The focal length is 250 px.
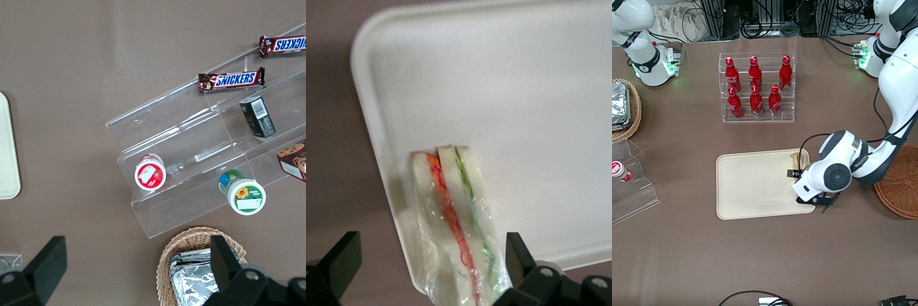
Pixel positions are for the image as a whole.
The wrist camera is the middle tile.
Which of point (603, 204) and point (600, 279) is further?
point (603, 204)

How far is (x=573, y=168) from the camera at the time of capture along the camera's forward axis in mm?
228

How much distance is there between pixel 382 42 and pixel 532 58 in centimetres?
10.4

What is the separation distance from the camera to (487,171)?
0.699ft

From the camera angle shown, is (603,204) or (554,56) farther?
(603,204)

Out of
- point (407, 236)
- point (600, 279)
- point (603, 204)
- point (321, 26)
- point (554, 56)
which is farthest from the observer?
point (603, 204)

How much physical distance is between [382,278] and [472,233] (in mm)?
138

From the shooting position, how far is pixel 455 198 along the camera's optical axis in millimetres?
181

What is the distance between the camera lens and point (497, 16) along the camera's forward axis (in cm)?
16.3

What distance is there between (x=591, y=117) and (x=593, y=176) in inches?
2.40

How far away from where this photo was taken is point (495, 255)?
17.2 centimetres

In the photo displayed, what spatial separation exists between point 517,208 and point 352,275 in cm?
15.4

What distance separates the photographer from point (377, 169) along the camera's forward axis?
198 mm

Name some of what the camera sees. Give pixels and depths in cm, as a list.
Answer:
- sandwich (455, 223): 17.3 cm

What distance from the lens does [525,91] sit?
188 mm

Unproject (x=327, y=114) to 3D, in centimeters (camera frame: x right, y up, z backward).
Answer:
(-9.3, 2.7, -17.2)

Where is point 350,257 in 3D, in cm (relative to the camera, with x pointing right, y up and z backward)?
(-5.9, -5.7, -13.1)

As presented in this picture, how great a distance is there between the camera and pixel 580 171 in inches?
9.10
